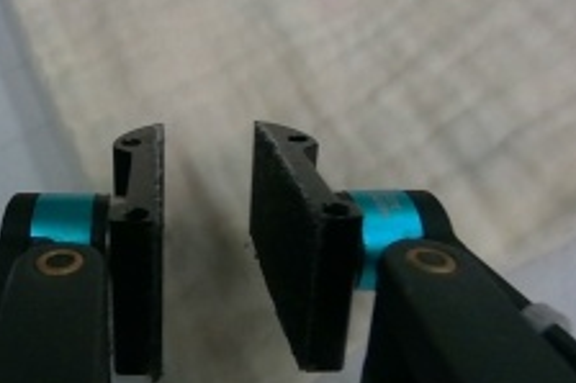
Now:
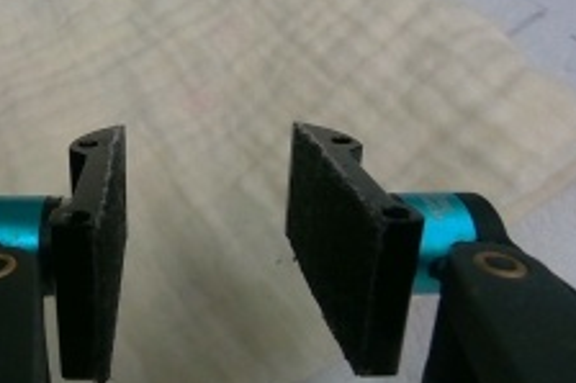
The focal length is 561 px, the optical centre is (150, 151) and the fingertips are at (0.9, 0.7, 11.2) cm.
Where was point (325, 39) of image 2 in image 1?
out of view
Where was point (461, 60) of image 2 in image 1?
out of view
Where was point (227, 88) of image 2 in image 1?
out of view
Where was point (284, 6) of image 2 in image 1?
out of view
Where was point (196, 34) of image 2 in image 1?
out of view
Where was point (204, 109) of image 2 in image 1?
[335, 12]
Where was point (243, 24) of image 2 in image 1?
out of view
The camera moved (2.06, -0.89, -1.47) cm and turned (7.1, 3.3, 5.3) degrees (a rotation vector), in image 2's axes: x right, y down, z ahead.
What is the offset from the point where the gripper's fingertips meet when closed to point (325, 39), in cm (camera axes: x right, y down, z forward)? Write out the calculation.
Match in image 1: out of view, so can't triangulate
Estimated depth ≈ 16.3 cm
Right of the camera = (x - centre x) × depth / focal length = (325 - 150) × 16.3 / 561 = 5.1 cm
Down from the camera = (y - centre y) × depth / focal length = (39 - 151) × 16.3 / 561 = -3.3 cm
Offset = (right, down, depth) - fingertips = (5.1, -3.3, 16.3) - (0.9, 0.7, 11.2) = (4.2, -4.0, 5.1) cm
Would closing now pinch that exact spot? no
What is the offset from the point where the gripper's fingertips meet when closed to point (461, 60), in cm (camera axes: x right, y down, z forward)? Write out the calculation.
Match in image 1: out of view, so can't triangulate
Estimated depth ≈ 15.3 cm
Right of the camera = (x - centre x) × depth / focal length = (461 - 150) × 15.3 / 561 = 8.5 cm
Down from the camera = (y - centre y) × depth / focal length = (60 - 151) × 15.3 / 561 = -2.5 cm
Offset = (right, down, depth) - fingertips = (8.5, -2.5, 15.3) - (0.9, 0.7, 11.2) = (7.6, -3.2, 4.1) cm
Would closing now pinch that exact spot? no
